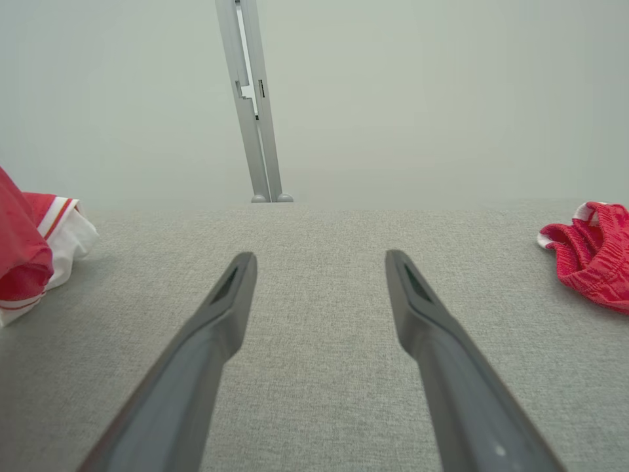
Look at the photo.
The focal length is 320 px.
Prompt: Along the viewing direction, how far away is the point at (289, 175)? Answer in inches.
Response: Roughly 31 in from the viewpoint.

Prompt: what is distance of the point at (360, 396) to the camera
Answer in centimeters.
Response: I'd say 20 cm.

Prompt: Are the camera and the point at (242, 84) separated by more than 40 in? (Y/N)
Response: N

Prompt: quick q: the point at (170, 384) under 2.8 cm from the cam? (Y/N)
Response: N

